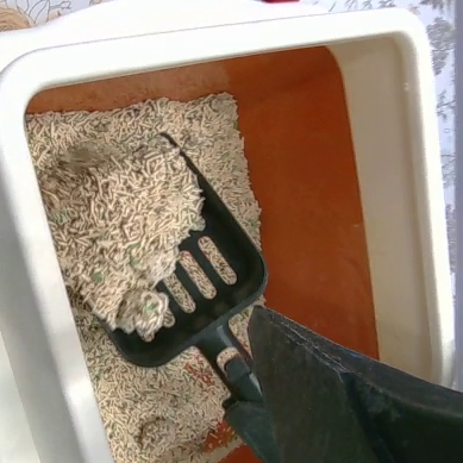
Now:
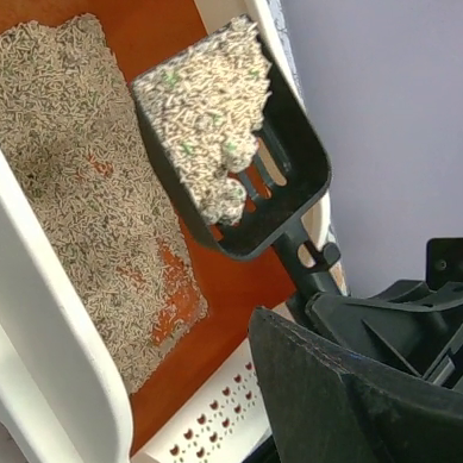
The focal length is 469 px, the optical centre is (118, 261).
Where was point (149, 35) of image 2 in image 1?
[287, 129]
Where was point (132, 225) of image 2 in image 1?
hidden
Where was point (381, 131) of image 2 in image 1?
out of view
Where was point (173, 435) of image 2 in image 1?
out of view
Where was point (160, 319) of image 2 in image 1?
hidden
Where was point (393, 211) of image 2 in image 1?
out of view
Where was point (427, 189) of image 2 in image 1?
out of view
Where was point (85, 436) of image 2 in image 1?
out of view
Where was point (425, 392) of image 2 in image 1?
on the gripper
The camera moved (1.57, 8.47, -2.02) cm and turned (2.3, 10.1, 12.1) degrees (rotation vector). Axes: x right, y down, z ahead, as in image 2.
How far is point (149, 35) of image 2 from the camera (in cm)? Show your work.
Same point in image 1: (287, 129)
Lens distortion: small
Without the rotation = (287, 129) rotated by (-2.3, -10.1, -12.1) degrees = (170, 132)
Shift in y = 132 - 35 = 97 px
Pixels from centre = 132 - 261 = -129 px
Depth = (focal length · move down - pixels from centre · move ahead) / shift = (469 · 8.47 - (-129) · (-2.02)) / 97 = (3972.43 - 260.58) / 97 = 3711.85 / 97 = 38.3 cm
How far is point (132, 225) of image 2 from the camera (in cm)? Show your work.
Same point in image 1: hidden, so can't triangulate
Depth ≈ 42.2 cm
